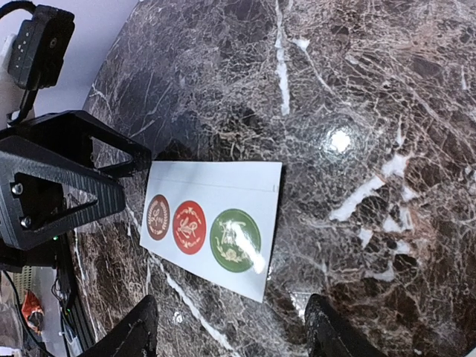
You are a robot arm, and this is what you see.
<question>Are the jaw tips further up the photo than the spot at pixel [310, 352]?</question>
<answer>Yes.</answer>
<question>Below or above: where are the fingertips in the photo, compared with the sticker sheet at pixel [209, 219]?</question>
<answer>Below.</answer>
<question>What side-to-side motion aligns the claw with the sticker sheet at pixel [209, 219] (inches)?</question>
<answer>Left by 0.5 in.</answer>
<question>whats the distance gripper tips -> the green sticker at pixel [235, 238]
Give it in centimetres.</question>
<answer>4.0 cm.</answer>
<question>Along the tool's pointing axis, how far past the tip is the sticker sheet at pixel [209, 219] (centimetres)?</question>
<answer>5.5 cm.</answer>
